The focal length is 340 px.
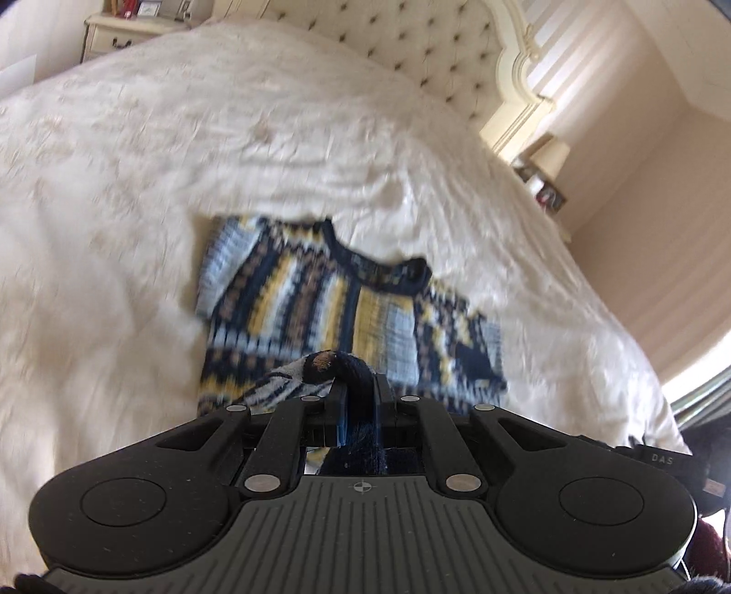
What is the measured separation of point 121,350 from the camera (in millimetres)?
236

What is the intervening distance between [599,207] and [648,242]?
2.009 feet

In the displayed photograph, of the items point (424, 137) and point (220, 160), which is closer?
point (220, 160)

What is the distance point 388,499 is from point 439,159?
3.801 ft

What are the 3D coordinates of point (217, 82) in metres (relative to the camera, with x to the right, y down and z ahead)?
(-0.330, -0.509, 0.602)

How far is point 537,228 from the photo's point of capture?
3.674 ft

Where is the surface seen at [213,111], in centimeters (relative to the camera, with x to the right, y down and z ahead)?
(-27.6, -36.1, 51.6)

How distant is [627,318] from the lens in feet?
4.66

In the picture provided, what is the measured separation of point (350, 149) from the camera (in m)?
0.71

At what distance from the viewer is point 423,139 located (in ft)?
3.62

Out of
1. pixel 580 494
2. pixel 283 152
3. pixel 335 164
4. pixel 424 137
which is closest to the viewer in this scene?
pixel 580 494

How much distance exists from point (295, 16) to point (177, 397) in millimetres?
1693

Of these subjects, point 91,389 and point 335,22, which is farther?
point 335,22

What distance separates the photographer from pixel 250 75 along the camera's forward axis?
722 mm

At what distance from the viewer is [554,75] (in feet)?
4.42

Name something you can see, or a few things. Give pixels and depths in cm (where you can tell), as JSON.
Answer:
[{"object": "cream embroidered bedspread", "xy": [182, 160], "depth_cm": 40.2}, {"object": "small knitted sweater", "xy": [329, 297], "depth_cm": 39.2}, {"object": "tufted headboard", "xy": [411, 41], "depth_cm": 125.7}, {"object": "cream dresser", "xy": [119, 32]}]

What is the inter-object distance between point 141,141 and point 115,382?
362 millimetres

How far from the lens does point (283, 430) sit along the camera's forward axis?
8.4 centimetres
